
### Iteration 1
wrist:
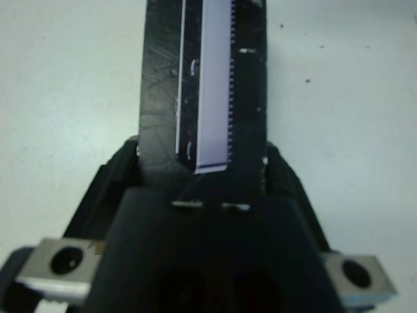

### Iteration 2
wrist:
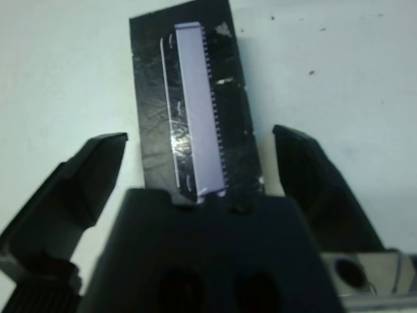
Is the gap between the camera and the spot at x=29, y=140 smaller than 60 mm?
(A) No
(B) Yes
A
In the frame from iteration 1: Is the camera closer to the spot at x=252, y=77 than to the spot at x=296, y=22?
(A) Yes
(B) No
A
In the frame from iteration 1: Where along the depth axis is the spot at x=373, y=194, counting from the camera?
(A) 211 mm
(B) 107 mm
B
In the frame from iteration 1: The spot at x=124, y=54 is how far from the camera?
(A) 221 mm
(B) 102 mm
B
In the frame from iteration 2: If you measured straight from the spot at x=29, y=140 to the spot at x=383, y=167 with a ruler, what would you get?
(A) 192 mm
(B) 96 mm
A
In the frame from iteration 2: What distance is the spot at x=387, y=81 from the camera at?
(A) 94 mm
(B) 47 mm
A
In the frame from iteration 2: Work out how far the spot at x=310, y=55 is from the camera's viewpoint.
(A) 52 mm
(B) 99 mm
B
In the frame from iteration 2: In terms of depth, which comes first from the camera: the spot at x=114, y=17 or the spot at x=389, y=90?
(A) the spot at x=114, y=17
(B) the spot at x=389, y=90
B
